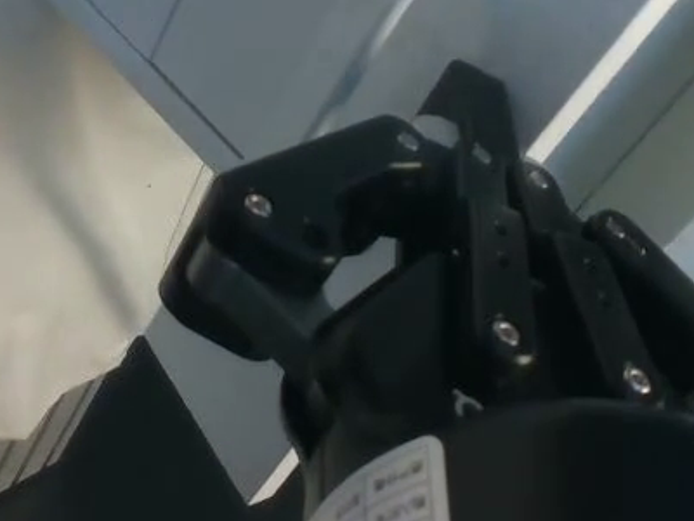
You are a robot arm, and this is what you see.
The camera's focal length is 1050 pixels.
Is the spot at pixel [668, 79] or the spot at pixel [160, 471] the nearer one?
Answer: the spot at pixel [668, 79]
Along the camera's viewing axis, how much farther is the spot at pixel [30, 30] than the spot at pixel [680, 217]? I need it in inches.
Answer: about 8.1 in
Which one is closer to the lens, the spot at pixel [45, 311] or the spot at pixel [0, 148], in this image?
Answer: the spot at pixel [0, 148]
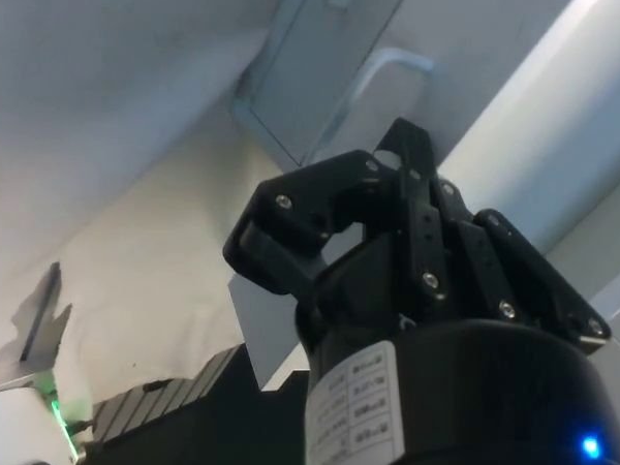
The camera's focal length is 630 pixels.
Is the spot at pixel [227, 313] or the spot at pixel [151, 87] the nearer one?
Answer: the spot at pixel [151, 87]
Along the camera's viewing axis, how much farther is the spot at pixel [260, 420] than the spot at pixel [191, 132]? I need it in inches.
Answer: about 24.3 in
Which one is closer to the lens, the spot at pixel [103, 372] or the spot at pixel [259, 173], in this image?
Answer: the spot at pixel [259, 173]
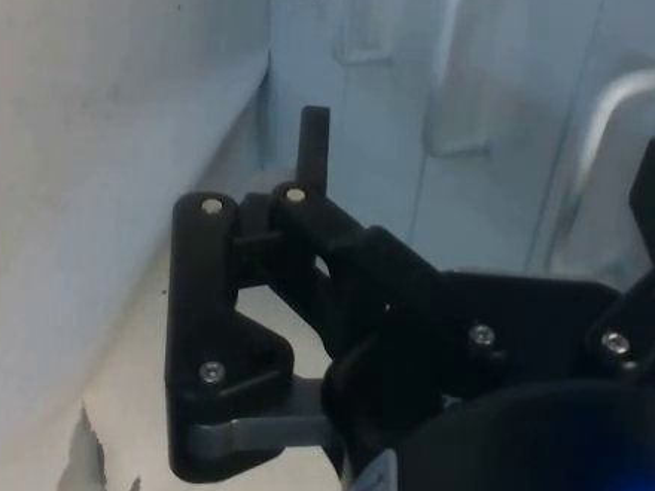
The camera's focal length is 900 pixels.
Is the spot at pixel [49, 356] or the spot at pixel [0, 2] the nearer one?
Answer: the spot at pixel [0, 2]
Along the camera's viewing axis, how much farther is the spot at pixel [439, 243] than the spot at pixel [582, 174]? I need it in inches.
Answer: about 5.1 in
Which one is closer to the lens, the spot at pixel [603, 67] or the spot at pixel [489, 262], in this image?
Answer: the spot at pixel [603, 67]
